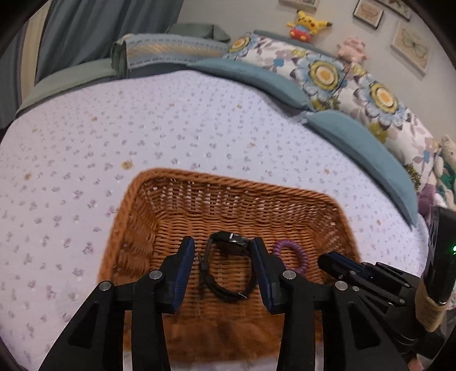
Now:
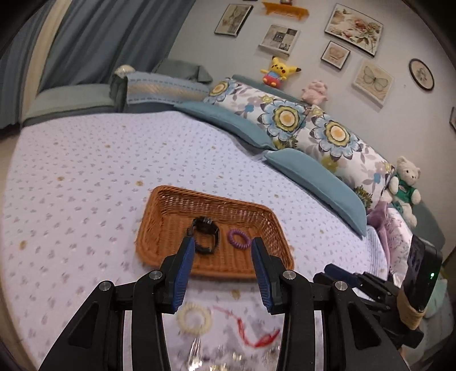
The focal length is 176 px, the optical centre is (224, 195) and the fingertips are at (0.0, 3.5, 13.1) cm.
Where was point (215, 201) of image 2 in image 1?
[251, 192]
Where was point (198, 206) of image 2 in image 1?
[219, 201]
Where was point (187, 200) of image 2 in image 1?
[198, 191]
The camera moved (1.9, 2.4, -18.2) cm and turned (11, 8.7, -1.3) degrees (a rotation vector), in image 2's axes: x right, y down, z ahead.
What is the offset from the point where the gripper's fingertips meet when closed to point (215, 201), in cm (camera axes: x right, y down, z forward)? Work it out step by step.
Same point in image 1: (251, 192)
Lens distortion: small
Without the rotation = (251, 192) rotated by (-11, -8.7, 1.3) degrees = (224, 226)
Disparity in y = 226 − 201 = 25 px
Pixels from centre = 226 − 195 = 31 px
Depth = (focal length × move down − pixels from centre × move ahead) ÷ disparity = (176 × 2.4 − 31 × (-18.2)) ÷ 25 = (422.4 − (-564.2)) ÷ 25 = 986.6 ÷ 25 = 39.5 cm
Right of the camera = (x − centre x) × depth ÷ focal length = (215 − 224) × 39.5 ÷ 176 = -2.0 cm
Down from the camera = (y − centre y) × depth ÷ focal length = (201 − 195) × 39.5 ÷ 176 = 1.3 cm
From the fingertips = (right, down, depth) − fingertips = (-2.0, 1.3, 39.5) − (0.0, 3.5, 13.1) = (-2.0, -2.2, 26.4) cm
Between the fingers? no
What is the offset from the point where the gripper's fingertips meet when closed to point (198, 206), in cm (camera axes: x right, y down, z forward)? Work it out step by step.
Same point in image 1: (219, 201)
Lens distortion: small
Without the rotation = (219, 201) rotated by (-11, -8.7, 1.3) degrees = (191, 235)
Disparity in y = 235 − 206 = 29 px
Pixels from centre = 235 − 195 = 40 px
Depth = (focal length × move down − pixels from centre × move ahead) ÷ disparity = (176 × 2.4 − 40 × (-18.2)) ÷ 29 = (422.4 − (-728)) ÷ 29 = 1150.4 ÷ 29 = 39.7 cm
Right of the camera = (x − centre x) × depth ÷ focal length = (198 − 224) × 39.7 ÷ 176 = -5.9 cm
Down from the camera = (y − centre y) × depth ÷ focal length = (206 − 195) × 39.7 ÷ 176 = 2.5 cm
From the fingertips = (right, down, depth) − fingertips = (-5.9, 2.5, 39.7) − (0.0, 3.5, 13.1) = (-5.9, -1.0, 26.6) cm
Between the fingers? no
